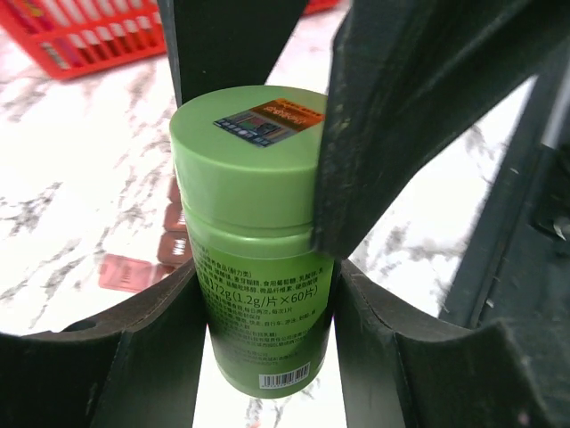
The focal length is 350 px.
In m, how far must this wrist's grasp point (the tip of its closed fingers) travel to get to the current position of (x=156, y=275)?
0.183

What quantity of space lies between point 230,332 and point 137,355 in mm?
39

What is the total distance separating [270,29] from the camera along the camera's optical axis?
9.1 cm

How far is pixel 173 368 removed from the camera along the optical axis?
96mm

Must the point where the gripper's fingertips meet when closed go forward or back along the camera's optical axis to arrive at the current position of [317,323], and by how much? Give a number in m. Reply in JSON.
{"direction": "back", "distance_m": 0.036}

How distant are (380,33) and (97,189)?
0.361 metres

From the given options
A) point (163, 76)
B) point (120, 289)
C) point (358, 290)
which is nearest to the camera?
point (358, 290)

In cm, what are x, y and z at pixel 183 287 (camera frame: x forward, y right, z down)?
(10.6, -3.2, 2.1)

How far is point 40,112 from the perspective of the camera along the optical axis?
38.6 cm

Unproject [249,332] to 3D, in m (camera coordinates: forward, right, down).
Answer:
(0.106, -0.011, 0.035)

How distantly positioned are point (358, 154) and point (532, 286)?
1.125 feet

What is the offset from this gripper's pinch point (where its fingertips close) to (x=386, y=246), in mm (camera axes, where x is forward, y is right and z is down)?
(185, 102, 8)

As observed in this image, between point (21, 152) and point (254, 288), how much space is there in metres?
0.393

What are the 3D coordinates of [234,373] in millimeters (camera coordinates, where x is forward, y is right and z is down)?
(124, -19, 55)

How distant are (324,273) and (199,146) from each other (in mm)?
50

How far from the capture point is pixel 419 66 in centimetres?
5.6

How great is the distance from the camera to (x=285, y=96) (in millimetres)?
101

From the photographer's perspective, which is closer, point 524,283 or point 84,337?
point 84,337

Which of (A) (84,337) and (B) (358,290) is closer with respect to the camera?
(A) (84,337)

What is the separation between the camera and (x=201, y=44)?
88mm

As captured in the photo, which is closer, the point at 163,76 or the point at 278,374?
the point at 278,374

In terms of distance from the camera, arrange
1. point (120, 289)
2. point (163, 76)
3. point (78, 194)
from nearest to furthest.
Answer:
1. point (120, 289)
2. point (78, 194)
3. point (163, 76)

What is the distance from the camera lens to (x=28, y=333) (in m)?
0.290

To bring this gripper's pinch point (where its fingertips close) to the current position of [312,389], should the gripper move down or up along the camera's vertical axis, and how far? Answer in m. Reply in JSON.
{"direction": "down", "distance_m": 0.120}

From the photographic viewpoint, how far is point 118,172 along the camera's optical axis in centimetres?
35.8

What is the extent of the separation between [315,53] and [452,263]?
29.9 cm

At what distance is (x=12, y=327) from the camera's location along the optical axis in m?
0.292
